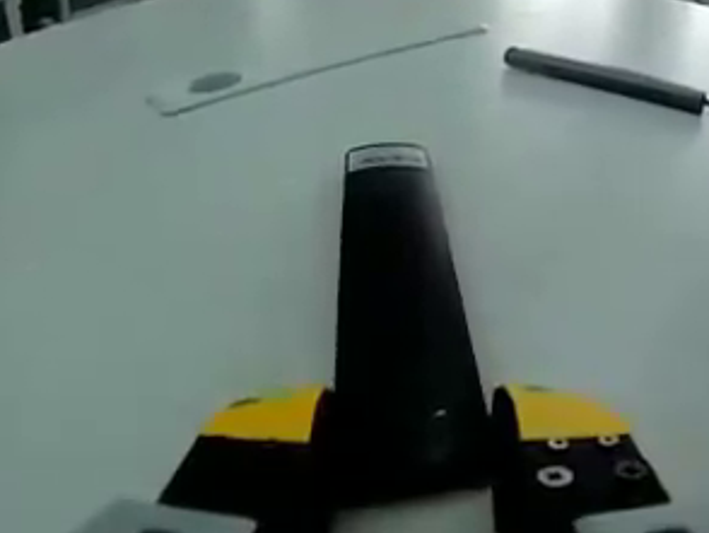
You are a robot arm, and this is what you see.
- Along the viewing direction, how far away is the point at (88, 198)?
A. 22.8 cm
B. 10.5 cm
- A. 22.8 cm
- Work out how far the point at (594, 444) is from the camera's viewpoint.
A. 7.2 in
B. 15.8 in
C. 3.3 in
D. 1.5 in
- C. 3.3 in
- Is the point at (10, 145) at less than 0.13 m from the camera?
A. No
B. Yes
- A. No
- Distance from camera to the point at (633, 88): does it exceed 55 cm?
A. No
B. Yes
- A. No
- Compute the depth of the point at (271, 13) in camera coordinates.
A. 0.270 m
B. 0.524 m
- B. 0.524 m
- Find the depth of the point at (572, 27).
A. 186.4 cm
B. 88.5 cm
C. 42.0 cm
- C. 42.0 cm
